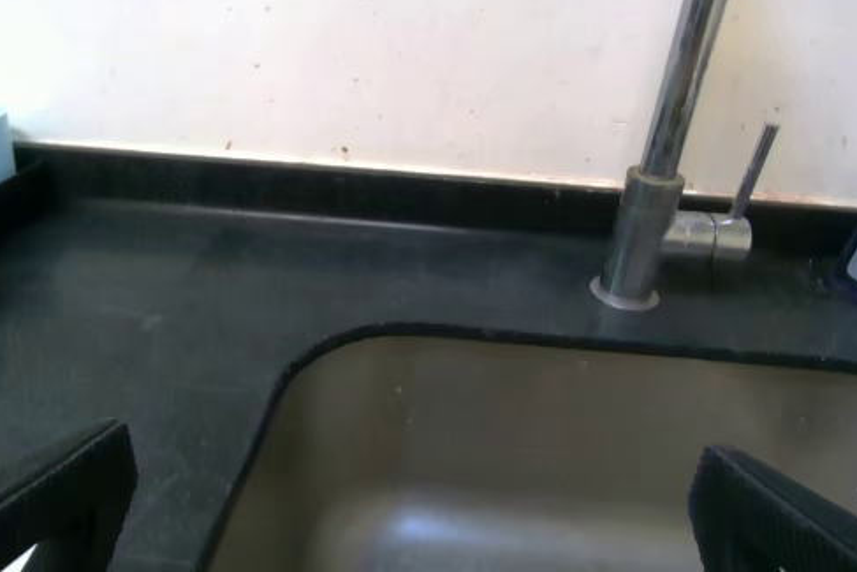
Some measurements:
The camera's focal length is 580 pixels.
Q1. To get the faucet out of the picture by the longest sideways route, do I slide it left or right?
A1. left

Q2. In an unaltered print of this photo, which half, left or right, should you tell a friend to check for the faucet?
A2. right

